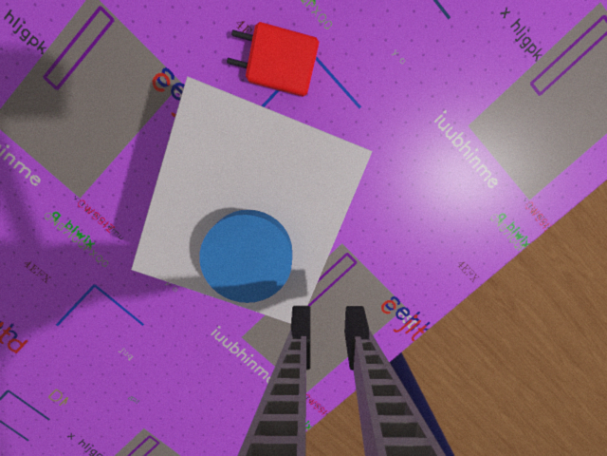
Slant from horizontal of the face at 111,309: 0 deg
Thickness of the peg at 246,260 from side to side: 55 mm
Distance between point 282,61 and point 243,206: 114 mm
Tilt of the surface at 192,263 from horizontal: 0 deg
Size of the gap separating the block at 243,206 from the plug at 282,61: 17 mm
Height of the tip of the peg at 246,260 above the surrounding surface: 17 mm
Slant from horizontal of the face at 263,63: 0 deg
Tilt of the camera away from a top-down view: 14 deg
